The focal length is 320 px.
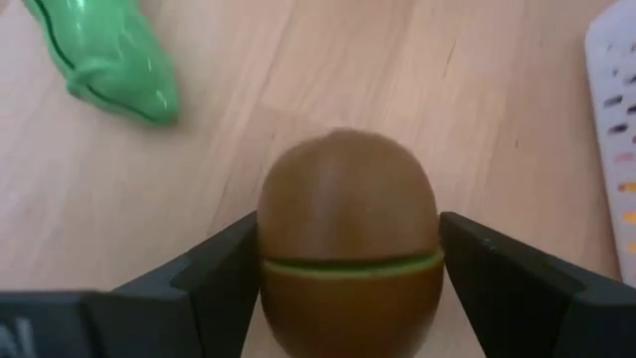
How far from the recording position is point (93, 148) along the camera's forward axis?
0.113 m

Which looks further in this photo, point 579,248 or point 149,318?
point 579,248

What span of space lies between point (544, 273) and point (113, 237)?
12.3 cm

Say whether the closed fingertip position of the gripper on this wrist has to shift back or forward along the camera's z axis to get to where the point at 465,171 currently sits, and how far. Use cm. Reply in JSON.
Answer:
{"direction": "forward", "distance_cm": 2.1}

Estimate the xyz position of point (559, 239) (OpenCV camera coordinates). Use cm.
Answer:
(10.0, 2.5, 13.1)

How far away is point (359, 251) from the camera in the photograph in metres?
0.081

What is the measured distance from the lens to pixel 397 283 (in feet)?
0.267

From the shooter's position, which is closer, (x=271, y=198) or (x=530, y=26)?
(x=271, y=198)

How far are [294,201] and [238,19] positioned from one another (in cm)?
8.2

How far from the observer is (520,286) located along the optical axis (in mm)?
67

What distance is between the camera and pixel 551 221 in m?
0.132

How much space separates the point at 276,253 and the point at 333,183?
0.94 inches

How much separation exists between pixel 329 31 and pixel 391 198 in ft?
0.260

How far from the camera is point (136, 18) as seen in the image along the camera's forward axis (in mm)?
98

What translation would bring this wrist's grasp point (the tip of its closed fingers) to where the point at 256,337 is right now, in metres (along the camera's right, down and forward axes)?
(-0.031, 0.036, 0.000)

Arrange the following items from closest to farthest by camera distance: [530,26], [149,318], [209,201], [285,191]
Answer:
[149,318] → [285,191] → [209,201] → [530,26]

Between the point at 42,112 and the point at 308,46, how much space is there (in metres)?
0.099

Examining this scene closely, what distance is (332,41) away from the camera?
130mm

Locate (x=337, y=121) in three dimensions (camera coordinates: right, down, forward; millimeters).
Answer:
(8, -22, 126)

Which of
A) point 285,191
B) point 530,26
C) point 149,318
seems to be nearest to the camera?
point 149,318

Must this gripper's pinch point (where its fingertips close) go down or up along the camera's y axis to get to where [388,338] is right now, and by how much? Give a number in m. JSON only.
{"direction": "down", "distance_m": 0.022}

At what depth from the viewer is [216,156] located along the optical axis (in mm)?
119

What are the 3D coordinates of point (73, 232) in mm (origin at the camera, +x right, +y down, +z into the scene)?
(-82, 18, 107)

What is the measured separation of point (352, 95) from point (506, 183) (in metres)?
0.073

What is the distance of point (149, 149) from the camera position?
11.5 centimetres

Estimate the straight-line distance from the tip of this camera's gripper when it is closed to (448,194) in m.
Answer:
0.047
